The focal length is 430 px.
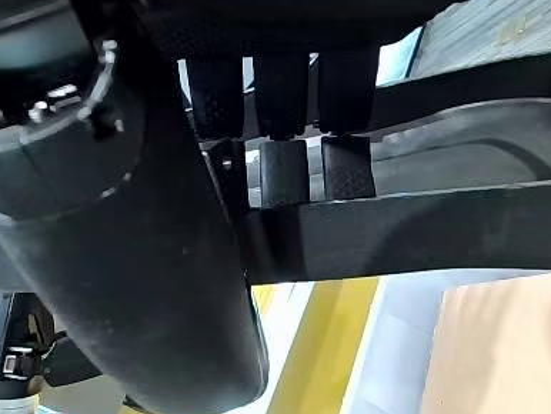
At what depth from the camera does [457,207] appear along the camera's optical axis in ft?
0.32

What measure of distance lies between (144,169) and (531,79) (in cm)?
18.1

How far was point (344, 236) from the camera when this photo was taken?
9.9cm

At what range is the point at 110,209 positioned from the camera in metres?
0.06

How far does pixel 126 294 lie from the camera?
0.07m

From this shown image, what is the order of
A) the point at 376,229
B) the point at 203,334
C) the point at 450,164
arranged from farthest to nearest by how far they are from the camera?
the point at 450,164
the point at 376,229
the point at 203,334

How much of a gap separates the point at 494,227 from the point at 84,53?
9.0 cm

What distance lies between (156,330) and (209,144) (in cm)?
5.0

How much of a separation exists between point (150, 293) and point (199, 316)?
0.037 ft

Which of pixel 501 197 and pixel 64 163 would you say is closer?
pixel 64 163

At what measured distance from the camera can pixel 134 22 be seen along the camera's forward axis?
59mm

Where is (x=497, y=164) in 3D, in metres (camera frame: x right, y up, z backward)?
(0.074, 0.014, -0.152)

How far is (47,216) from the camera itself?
5.8cm

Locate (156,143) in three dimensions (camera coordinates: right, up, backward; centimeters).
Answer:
(-1.7, 0.9, -6.1)

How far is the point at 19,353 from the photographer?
0.935 feet

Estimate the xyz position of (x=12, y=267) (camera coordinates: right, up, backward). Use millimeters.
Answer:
(-82, -19, -127)

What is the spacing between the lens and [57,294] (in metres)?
0.07

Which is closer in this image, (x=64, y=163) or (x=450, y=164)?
(x=64, y=163)

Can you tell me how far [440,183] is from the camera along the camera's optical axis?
149mm

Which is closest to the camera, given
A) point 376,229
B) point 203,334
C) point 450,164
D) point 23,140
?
point 23,140

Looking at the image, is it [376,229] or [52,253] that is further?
[376,229]

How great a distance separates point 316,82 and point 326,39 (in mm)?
32

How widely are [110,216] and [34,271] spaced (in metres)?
0.02
